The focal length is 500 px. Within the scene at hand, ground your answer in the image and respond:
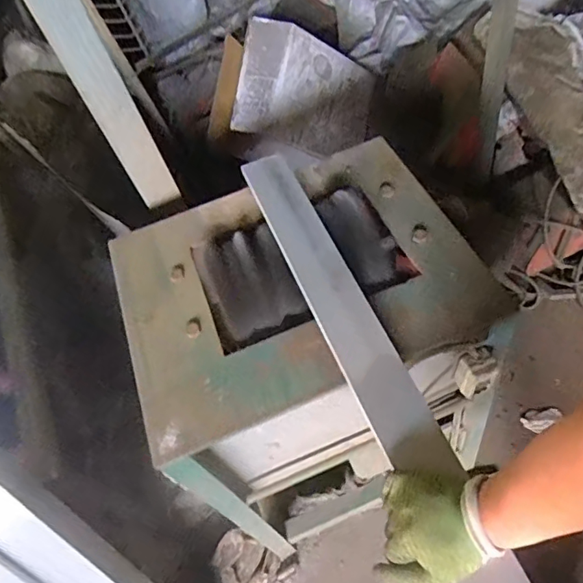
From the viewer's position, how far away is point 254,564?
124.0 centimetres

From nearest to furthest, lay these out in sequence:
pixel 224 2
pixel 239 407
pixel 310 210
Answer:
pixel 239 407, pixel 310 210, pixel 224 2

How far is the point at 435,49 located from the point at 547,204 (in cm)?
78.5

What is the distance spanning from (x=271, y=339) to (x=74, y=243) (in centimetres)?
97.1

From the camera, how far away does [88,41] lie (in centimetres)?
91.2

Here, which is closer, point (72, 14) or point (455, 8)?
point (72, 14)

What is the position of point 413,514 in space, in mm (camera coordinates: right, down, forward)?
(136, 249, 529)

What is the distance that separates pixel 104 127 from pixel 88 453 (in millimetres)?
742

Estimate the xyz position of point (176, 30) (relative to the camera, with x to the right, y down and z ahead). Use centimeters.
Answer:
(-50.4, -116.0, 235.3)

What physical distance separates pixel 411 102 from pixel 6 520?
1.547 metres

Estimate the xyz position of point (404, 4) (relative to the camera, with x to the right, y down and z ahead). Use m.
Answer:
(0.467, -1.165, 2.087)

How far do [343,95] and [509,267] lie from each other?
31.19 inches

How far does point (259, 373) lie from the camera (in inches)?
30.25

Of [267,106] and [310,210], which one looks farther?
[267,106]

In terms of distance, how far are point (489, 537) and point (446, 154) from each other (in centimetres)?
145.8

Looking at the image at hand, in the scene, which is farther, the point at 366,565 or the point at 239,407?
the point at 366,565

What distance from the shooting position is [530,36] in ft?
5.195

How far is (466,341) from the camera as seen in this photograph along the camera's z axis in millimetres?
785

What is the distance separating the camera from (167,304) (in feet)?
2.941

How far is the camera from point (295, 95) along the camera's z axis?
165.0cm

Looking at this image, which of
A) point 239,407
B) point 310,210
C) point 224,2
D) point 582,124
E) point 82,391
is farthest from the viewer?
point 224,2

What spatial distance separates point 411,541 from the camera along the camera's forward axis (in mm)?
512

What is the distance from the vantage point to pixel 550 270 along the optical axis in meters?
1.584
